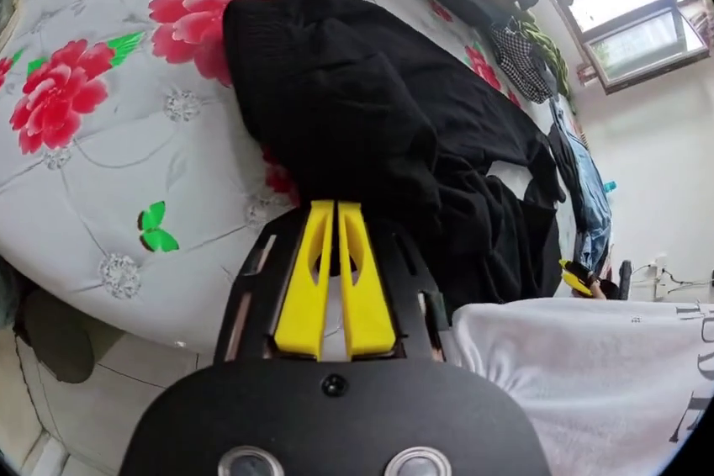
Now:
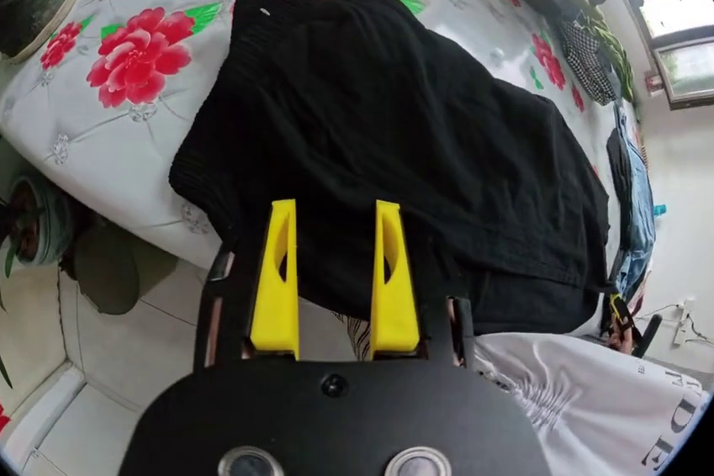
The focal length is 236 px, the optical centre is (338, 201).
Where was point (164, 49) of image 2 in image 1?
[82, 85]
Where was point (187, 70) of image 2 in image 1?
[104, 107]
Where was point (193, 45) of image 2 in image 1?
[112, 79]
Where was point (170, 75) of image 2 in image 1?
[86, 114]
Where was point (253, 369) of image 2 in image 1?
on the gripper
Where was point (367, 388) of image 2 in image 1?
on the gripper
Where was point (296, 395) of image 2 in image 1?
on the gripper
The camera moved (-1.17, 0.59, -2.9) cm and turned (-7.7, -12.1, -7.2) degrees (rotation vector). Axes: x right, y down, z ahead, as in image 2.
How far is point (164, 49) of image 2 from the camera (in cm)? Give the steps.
Match in image 1: (82, 85)
Lens distortion: too large to triangulate
Depth ≈ 18.9 cm
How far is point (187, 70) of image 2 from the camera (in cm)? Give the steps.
Match in image 1: (104, 107)
Lens distortion: too large to triangulate
Depth ≈ 19.8 cm
